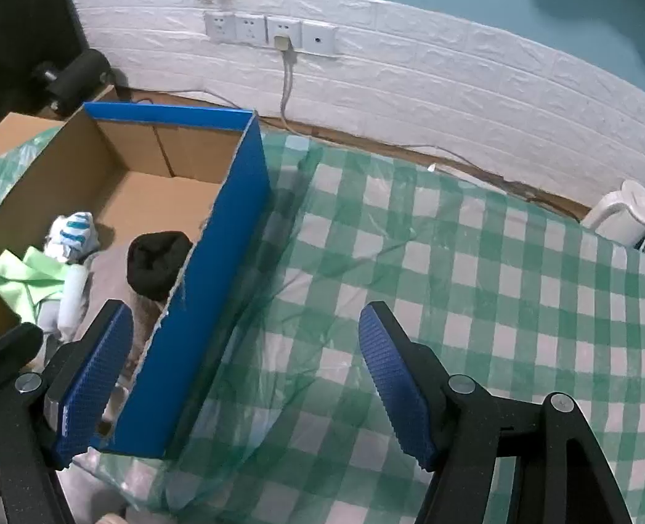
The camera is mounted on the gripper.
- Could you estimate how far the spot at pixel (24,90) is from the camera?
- It's 0.765 m away.
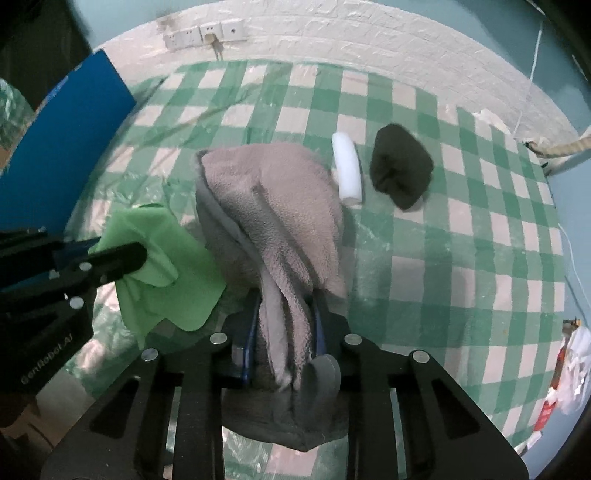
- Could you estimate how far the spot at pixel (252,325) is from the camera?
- It's 0.087 m away.
